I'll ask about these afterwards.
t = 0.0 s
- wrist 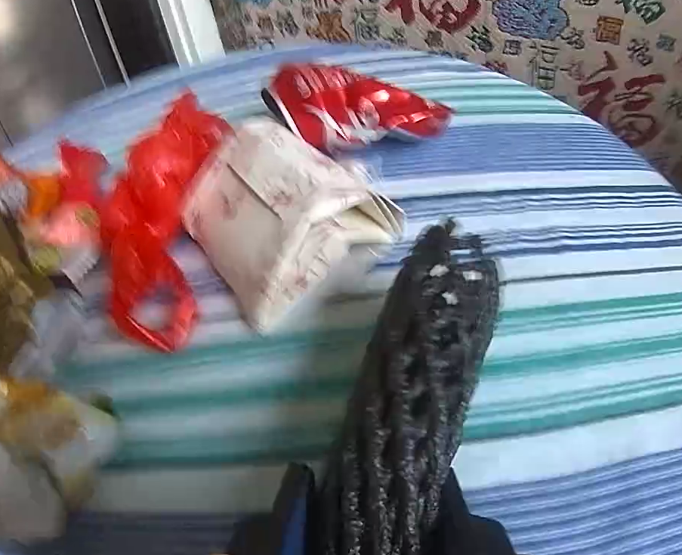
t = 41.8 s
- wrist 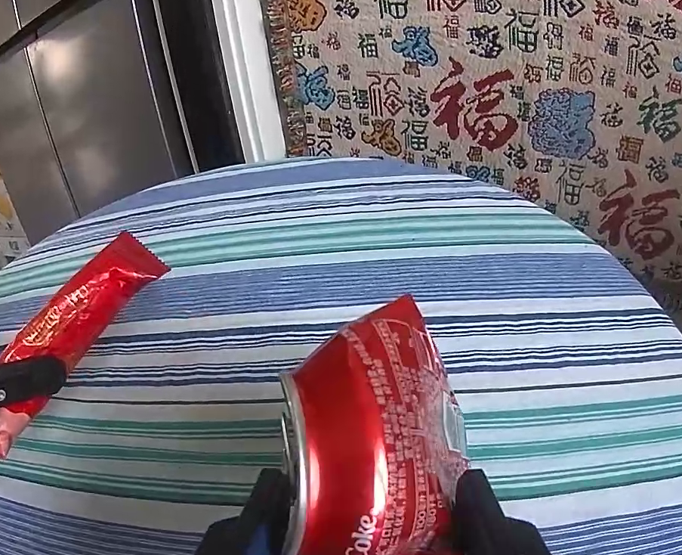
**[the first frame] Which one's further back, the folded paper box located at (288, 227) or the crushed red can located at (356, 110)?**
the crushed red can

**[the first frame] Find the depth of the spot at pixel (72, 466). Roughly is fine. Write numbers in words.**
five inches

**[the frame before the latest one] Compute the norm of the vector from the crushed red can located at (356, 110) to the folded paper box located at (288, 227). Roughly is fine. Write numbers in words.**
three inches

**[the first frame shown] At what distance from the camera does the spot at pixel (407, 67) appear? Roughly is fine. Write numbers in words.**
thirteen inches

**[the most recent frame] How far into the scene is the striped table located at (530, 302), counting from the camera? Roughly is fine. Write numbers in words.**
eleven inches

